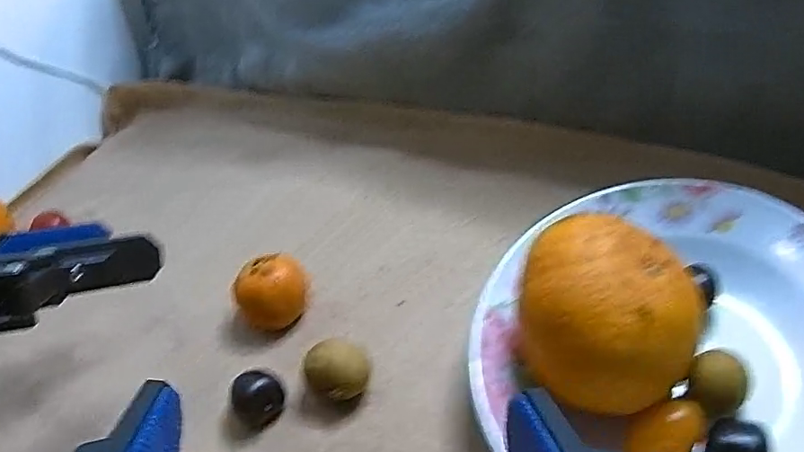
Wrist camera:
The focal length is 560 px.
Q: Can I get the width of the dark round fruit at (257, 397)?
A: 2.4 centimetres
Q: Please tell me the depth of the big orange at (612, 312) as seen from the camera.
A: 15.6 centimetres
